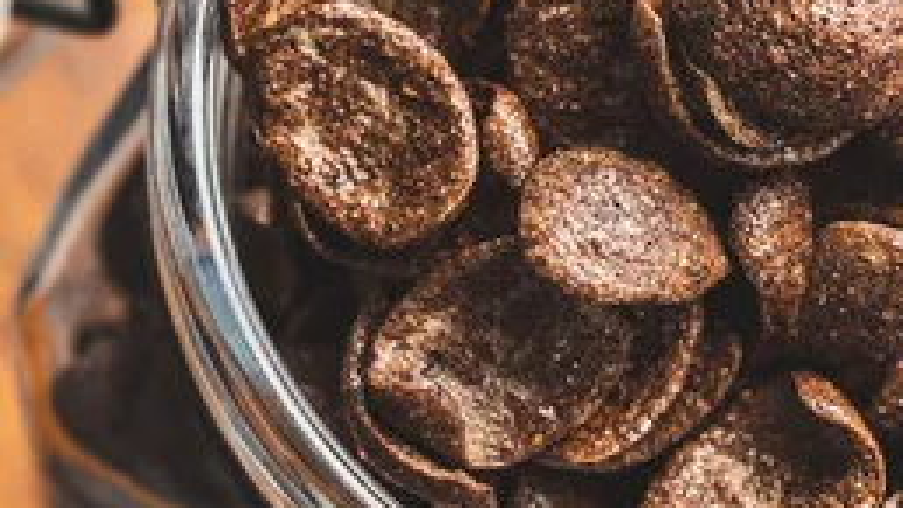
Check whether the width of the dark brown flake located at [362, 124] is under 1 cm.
no
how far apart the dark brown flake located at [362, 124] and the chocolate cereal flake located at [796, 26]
3.8 cm
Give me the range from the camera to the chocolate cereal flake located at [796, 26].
29.9 cm
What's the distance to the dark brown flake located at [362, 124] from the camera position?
31.5 cm
